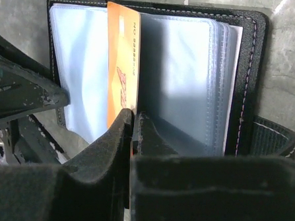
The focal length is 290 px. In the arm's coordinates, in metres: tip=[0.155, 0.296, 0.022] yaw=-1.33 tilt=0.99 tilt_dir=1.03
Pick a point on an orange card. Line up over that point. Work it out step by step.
Orange card: pixel (123, 66)
Spot straight below the gripper: (159, 111)
Error right in the picture ~ -0.013 m
Error up in the picture ~ 0.026 m
Picture right, in the arm's axes = (cos(yaw), sin(yaw)) = (cos(-1.33), sin(-1.33)) = (0.238, -0.971)
Picture up, in the arm's axes = (-sin(yaw), cos(yaw)) = (0.971, 0.238)
Move = error right * picture right + error up * picture up = -0.013 * (0.238, -0.971) + 0.026 * (0.971, 0.238) = (0.022, 0.019) m
Target = tip + move = (0.155, 0.296) + (0.022, 0.019) = (0.177, 0.315) m
Length of the move = sqrt(0.022**2 + 0.019**2) = 0.029 m
Lined up before the move (within 0.02 m)? 0.029 >= 0.02, so no
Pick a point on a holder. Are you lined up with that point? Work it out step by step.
Holder: pixel (253, 71)
Spot straight below the gripper: (159, 111)
Error right in the picture ~ 0.055 m
Error up in the picture ~ 0.032 m
Picture right, in the arm's axes = (cos(yaw), sin(yaw)) = (cos(-1.33), sin(-1.33)) = (0.238, -0.971)
Picture up, in the arm's axes = (-sin(yaw), cos(yaw)) = (0.971, 0.238)
Move = error right * picture right + error up * picture up = 0.055 * (0.238, -0.971) + 0.032 * (0.971, 0.238) = (0.044, -0.046) m
Target = tip + move = (0.155, 0.296) + (0.044, -0.046) = (0.199, 0.250) m
Length of the move = sqrt(0.044**2 + (-0.046)**2) = 0.064 m
Lined up (within 0.02 m)? 0.064 >= 0.02, so no
